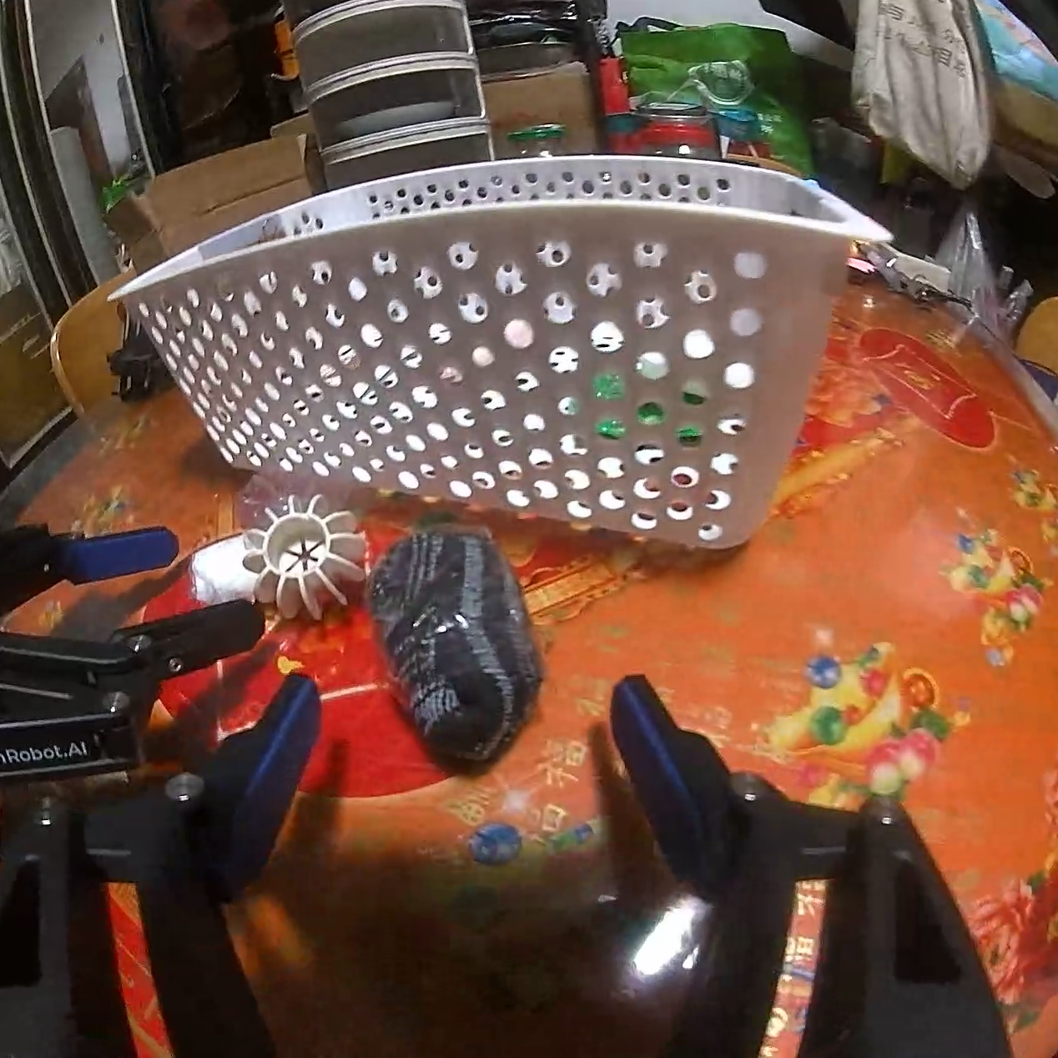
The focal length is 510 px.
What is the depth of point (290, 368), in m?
0.167
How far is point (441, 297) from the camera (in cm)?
12.4
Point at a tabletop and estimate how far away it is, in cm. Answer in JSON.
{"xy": [889, 600], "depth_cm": 14.5}
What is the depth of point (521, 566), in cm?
19.0
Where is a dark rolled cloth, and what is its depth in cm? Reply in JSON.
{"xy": [455, 642], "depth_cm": 12.5}
